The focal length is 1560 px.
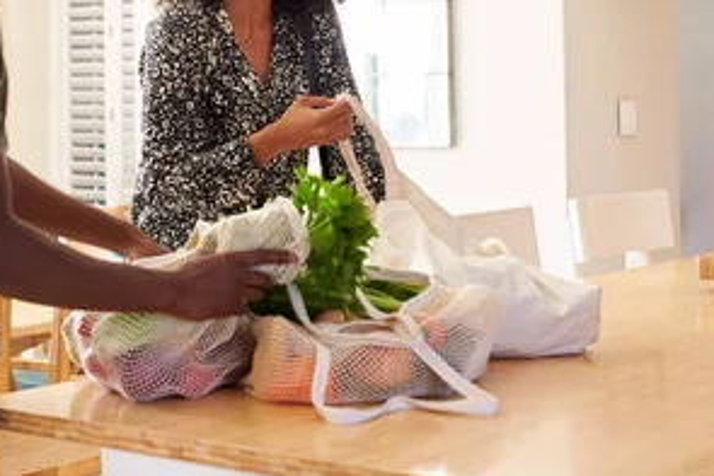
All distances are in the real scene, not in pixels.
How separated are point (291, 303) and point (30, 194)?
1.14 ft

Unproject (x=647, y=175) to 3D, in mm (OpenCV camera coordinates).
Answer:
(1044, -226, 5610)

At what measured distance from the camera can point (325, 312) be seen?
5.69ft

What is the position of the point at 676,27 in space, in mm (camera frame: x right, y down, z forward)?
(1214, -800, 5909)

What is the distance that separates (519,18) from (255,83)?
299cm

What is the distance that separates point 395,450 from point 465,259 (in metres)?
0.50

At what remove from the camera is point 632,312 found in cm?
248

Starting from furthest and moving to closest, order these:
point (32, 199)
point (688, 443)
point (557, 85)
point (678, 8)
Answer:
point (678, 8) > point (557, 85) > point (32, 199) > point (688, 443)

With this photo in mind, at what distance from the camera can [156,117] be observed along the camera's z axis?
2308 mm

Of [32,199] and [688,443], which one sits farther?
[32,199]

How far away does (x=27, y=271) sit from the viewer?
1.46 meters

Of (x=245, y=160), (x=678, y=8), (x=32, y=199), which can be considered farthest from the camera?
(x=678, y=8)

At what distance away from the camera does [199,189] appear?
224cm

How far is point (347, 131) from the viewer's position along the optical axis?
2.10 metres

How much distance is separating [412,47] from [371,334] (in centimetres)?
391

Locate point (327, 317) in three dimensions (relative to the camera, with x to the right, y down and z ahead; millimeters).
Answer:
(-32, 88, 1728)

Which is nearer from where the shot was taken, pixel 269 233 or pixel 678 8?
pixel 269 233

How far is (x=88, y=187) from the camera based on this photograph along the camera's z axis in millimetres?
6699

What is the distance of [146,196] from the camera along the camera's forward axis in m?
2.28

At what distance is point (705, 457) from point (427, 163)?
4.12m

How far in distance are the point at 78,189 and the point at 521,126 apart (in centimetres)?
230

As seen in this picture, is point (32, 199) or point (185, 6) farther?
point (185, 6)

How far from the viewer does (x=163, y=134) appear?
230 cm
